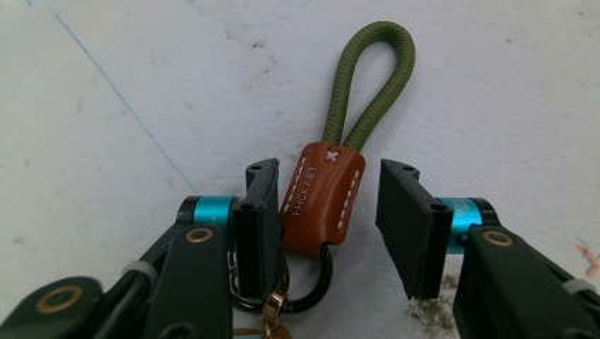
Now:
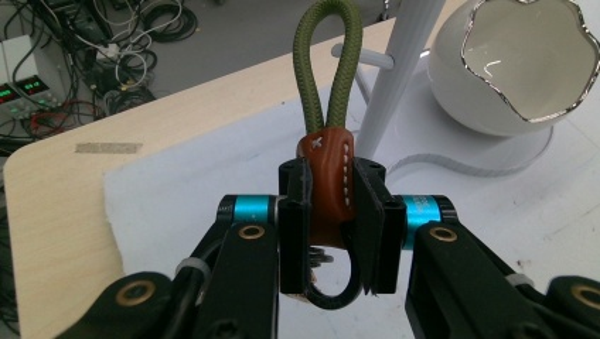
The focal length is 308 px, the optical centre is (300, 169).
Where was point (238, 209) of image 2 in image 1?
on the gripper
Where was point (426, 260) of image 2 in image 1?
on the gripper
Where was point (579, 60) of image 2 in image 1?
out of view
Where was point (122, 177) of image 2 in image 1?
out of view
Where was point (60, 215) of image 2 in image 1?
out of view
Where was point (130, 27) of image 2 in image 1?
out of view
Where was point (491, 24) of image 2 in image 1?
out of view
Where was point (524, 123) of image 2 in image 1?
out of view
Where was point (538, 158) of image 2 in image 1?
out of view
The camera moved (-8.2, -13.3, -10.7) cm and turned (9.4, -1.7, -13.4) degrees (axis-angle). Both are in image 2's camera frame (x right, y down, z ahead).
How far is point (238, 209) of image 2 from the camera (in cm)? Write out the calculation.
Same point in image 1: it moves with the camera, so can't triangulate
Depth ≈ 8.4 cm
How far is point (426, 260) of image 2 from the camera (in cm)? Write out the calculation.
Same point in image 1: it moves with the camera, so can't triangulate
Depth ≈ 6.7 cm
